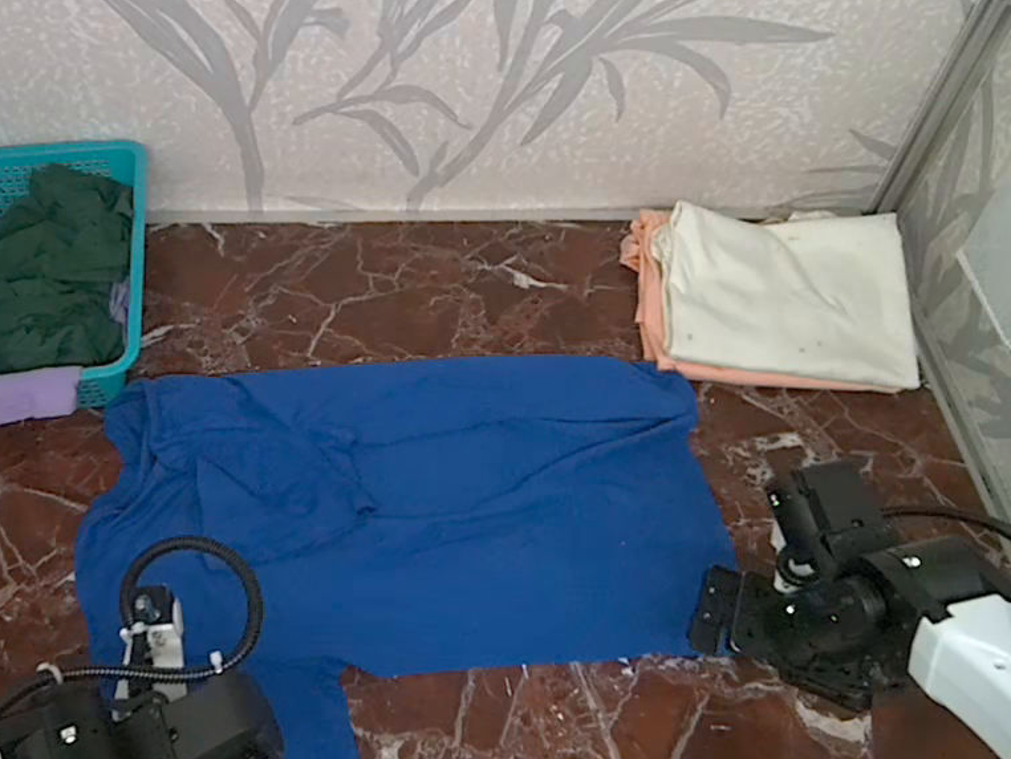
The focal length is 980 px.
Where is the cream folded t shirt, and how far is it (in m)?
(813, 300), 1.098 m
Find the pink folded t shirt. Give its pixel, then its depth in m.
(648, 236), 1.167 m
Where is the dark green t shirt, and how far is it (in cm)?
(48, 274), 108.7 cm
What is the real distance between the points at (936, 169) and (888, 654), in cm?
79.1
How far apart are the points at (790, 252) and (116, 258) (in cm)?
78.0
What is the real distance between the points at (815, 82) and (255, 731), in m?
0.957
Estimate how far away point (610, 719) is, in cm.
85.3
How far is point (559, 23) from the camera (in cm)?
107.9
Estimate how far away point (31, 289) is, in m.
1.075
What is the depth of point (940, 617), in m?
0.557
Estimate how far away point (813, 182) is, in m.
1.254
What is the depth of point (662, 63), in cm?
112.0
